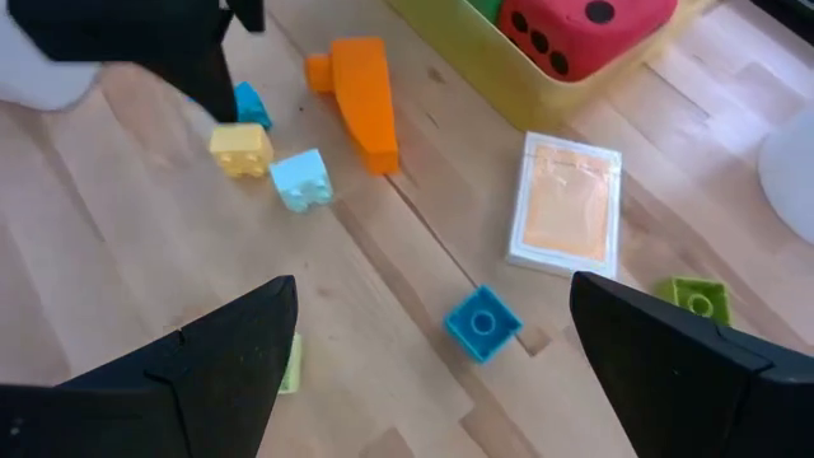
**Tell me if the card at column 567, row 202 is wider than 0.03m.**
yes

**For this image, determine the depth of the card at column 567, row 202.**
Around 0.263m.

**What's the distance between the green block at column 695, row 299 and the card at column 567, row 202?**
It's about 0.091m.

